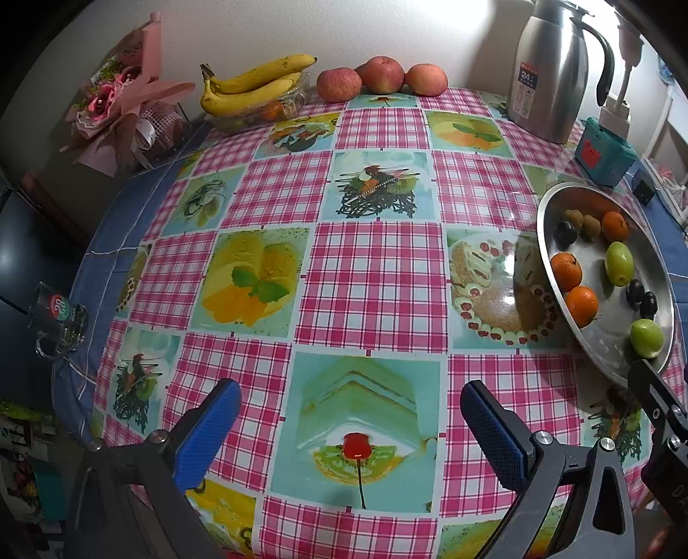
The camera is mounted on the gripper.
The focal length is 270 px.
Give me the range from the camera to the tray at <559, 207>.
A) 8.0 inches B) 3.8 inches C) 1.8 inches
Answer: A
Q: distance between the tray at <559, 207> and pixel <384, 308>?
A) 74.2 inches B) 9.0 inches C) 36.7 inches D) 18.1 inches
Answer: B
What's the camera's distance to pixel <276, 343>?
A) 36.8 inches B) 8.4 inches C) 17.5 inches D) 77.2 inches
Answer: B
